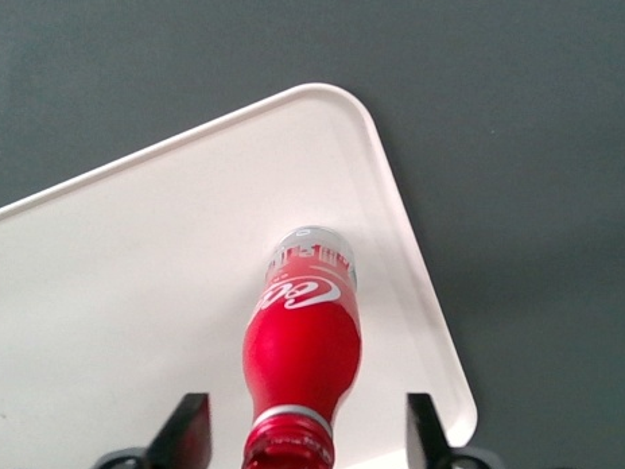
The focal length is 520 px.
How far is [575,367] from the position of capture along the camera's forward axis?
0.341 metres

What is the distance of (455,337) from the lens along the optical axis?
1.119ft

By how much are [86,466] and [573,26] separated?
0.429 meters

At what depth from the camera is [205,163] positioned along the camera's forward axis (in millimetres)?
315

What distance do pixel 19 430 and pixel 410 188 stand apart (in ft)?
1.034

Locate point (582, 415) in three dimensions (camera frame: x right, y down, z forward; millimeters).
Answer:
(188, 126, 350)

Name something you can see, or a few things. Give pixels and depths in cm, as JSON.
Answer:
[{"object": "tray", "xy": [100, 303], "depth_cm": 34.0}, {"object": "bottle", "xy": [299, 352], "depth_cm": 18.3}]

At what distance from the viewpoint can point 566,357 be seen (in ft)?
1.113

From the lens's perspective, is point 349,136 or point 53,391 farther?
point 53,391

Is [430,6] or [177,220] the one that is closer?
[430,6]

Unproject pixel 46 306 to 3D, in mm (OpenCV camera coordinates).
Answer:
(-172, 47, 340)

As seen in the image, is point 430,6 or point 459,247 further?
point 459,247

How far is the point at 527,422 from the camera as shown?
13.88 inches

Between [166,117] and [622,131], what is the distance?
272 mm

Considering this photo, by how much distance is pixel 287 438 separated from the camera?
0.144 meters

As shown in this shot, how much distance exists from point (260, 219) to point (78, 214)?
11.2 centimetres

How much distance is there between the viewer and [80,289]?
337mm

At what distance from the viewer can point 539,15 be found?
28.8 cm
